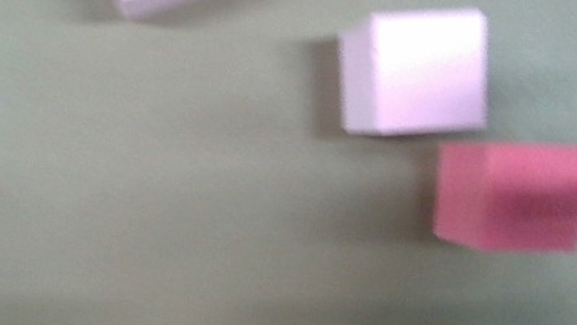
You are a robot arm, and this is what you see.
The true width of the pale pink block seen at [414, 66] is 8cm.
